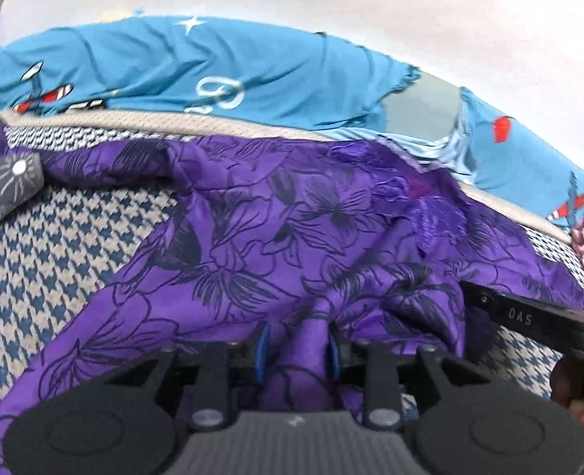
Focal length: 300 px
> What is the depth value of the spot at (x=60, y=185)?
[A] 0.122 m [B] 0.262 m
B
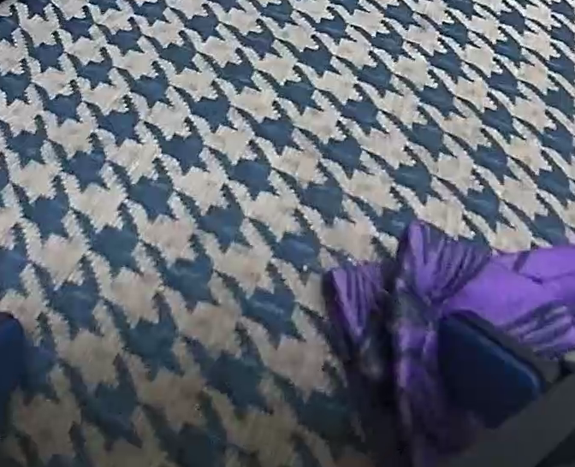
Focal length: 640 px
> What is the depth value of the spot at (x=426, y=125)?
[A] 0.113 m [B] 0.225 m
B
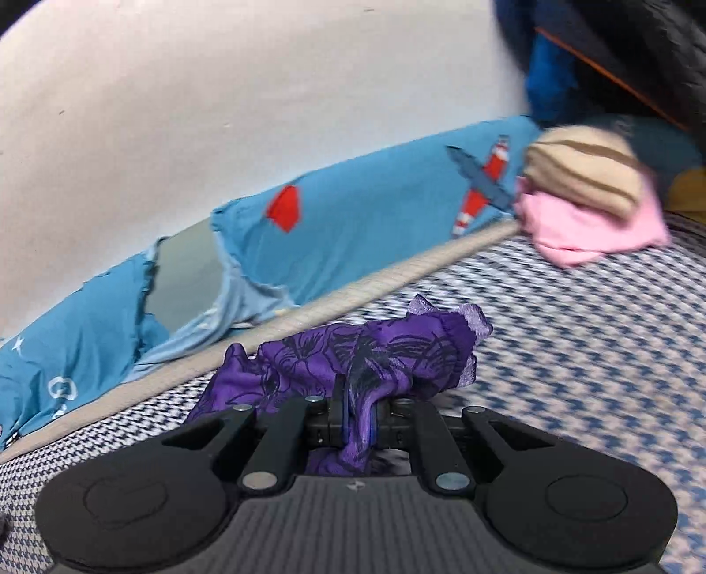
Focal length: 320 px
> What is the depth value of the spot at (x=396, y=49)?
[A] 0.430 m [B] 0.206 m
A
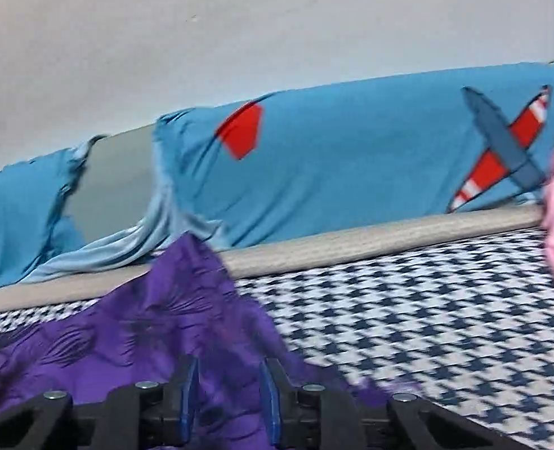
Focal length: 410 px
> What is the depth value of the spot at (x=146, y=9)?
[A] 0.700 m [B] 0.324 m [C] 0.476 m
C
